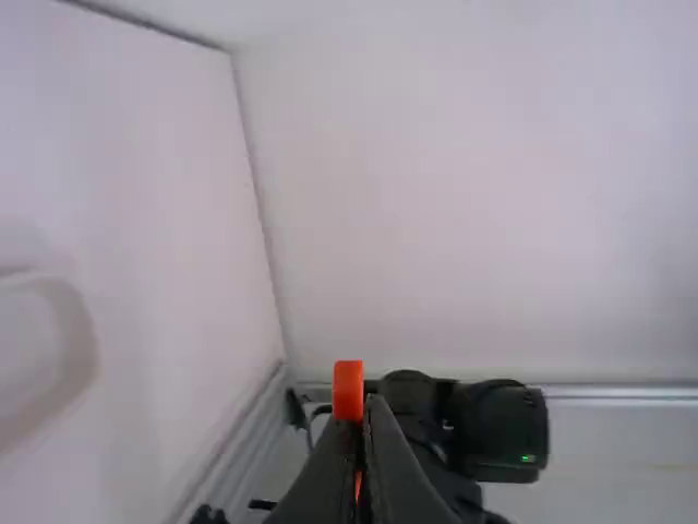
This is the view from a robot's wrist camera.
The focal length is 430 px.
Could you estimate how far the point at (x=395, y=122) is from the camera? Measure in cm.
84.8
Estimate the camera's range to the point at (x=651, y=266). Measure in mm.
830
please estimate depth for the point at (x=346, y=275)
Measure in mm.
966
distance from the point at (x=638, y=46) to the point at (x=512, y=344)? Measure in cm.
60.7
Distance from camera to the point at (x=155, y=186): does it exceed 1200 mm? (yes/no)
no
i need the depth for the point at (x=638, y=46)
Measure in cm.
73.0
